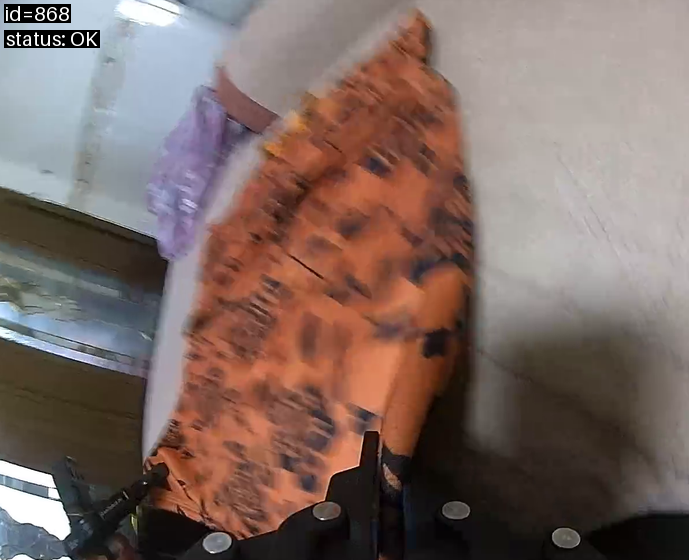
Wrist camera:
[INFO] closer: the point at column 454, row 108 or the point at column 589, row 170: the point at column 589, row 170
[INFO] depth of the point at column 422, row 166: 8.2 inches
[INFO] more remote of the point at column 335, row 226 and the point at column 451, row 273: the point at column 335, row 226
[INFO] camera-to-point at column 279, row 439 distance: 8.4 inches
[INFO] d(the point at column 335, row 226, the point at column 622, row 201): 7.6 inches
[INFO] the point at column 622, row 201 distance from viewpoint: 3.8 inches
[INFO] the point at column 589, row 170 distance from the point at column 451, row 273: 2.9 inches
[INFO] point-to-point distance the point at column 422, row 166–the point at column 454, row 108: 2.0 inches
